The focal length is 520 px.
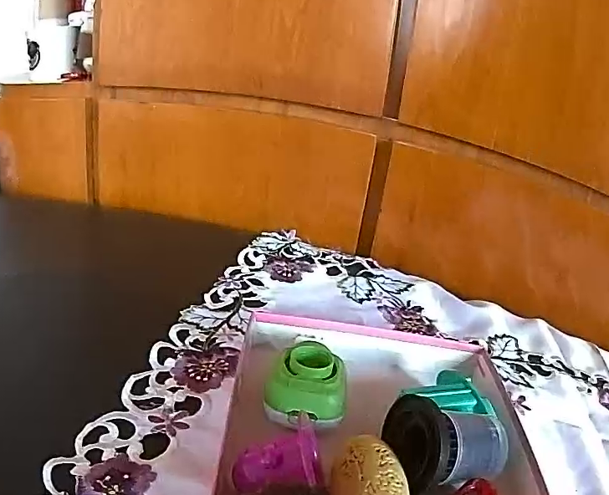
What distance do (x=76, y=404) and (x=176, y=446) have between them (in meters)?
0.079

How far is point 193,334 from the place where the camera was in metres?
0.396

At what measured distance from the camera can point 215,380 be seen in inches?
13.59

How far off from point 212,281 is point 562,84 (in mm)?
436

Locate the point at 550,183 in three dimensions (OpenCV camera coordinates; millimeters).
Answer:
(278, -90, 543)

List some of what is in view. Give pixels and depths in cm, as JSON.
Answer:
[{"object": "teal plastic spool", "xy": [457, 395], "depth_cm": 30.9}, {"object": "green plastic tape dispenser", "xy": [306, 384], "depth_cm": 29.6}, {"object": "magenta plastic cup", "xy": [277, 461], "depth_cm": 23.8}, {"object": "black-and-grey ribbed cylinder", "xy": [448, 445], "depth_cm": 25.1}]

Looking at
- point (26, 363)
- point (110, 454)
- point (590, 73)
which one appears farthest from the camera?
point (590, 73)

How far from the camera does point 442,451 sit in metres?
0.248

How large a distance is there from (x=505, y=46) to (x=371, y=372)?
39.0 centimetres

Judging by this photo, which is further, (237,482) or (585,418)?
(585,418)

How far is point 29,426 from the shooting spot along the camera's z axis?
0.901 ft

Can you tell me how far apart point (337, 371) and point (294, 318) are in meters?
0.078

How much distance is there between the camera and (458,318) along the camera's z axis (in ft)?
1.627

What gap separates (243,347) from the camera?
33.5 cm

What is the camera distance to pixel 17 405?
29.0cm

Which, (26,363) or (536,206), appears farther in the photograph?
(536,206)

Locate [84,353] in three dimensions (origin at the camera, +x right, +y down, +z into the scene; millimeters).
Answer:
(-165, 75, 356)

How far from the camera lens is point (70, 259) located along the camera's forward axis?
19.89 inches
